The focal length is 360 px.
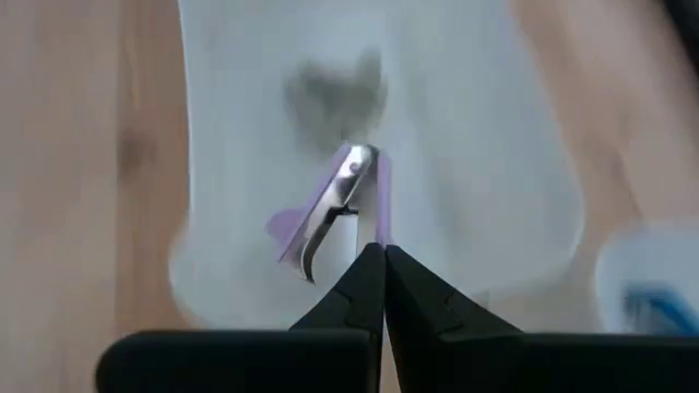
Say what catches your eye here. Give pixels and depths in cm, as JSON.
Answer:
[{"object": "purple stapler remover", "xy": [341, 207], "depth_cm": 12.7}]

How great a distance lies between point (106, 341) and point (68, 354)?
1.5cm

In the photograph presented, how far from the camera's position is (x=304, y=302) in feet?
0.581

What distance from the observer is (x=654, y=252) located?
0.220 metres

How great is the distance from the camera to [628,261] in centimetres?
21.5

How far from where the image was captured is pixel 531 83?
0.247m

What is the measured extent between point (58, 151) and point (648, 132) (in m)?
0.369

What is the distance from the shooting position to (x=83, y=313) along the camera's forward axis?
6.44 inches

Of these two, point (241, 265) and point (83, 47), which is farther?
point (83, 47)

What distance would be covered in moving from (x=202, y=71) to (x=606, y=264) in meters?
0.266

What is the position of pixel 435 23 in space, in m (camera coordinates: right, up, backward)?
(0.059, 0.123, -0.248)

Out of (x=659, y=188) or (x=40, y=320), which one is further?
(x=659, y=188)

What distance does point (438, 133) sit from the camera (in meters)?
0.220

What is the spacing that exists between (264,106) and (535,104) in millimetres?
180

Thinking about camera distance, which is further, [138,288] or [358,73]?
[358,73]

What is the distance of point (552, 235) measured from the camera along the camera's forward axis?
8.41 inches

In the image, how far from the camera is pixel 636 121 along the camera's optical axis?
0.829 ft

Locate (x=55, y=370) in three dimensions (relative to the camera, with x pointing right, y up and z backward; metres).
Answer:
(-0.130, -0.075, -0.156)
